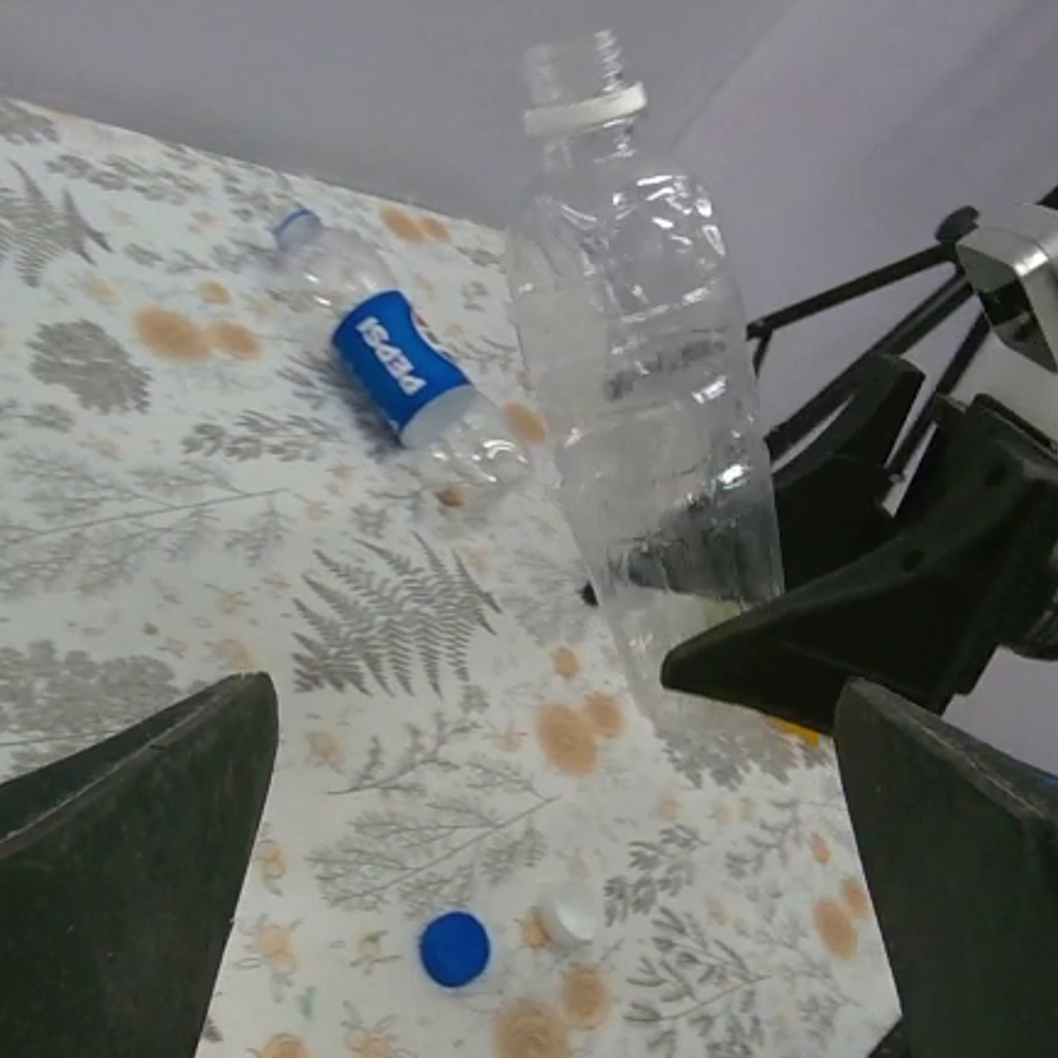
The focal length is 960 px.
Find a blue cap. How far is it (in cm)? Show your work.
Position in the image: (455, 944)
Edges: (455, 912), (455, 985)
Size in the image = 985 - 912 = 73 px
Physical size: about 3.0 cm
Distance = focal length * physical size / size in the image = 960 * 3.0 / 73 = 39.5 cm
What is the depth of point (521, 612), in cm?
58.2
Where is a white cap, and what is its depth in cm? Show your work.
Position in the image: (570, 917)
Edges: (562, 885), (577, 947)
Size in the image = sqrt((577 - 562)^2 + (947 - 885)^2) = 64 px
Physical size: about 2.9 cm
Distance = focal length * physical size / size in the image = 960 * 2.9 / 64 = 43.5 cm
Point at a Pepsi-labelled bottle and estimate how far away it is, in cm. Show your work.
Position in the image: (335, 277)
Edges: (281, 220), (489, 494)
Size in the image = sqrt((489 - 281)^2 + (494 - 220)^2) = 344 px
Physical size: about 21.2 cm
Distance = focal length * physical size / size in the image = 960 * 21.2 / 344 = 59.2 cm
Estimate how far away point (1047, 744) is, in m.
0.783
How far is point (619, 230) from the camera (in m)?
0.243
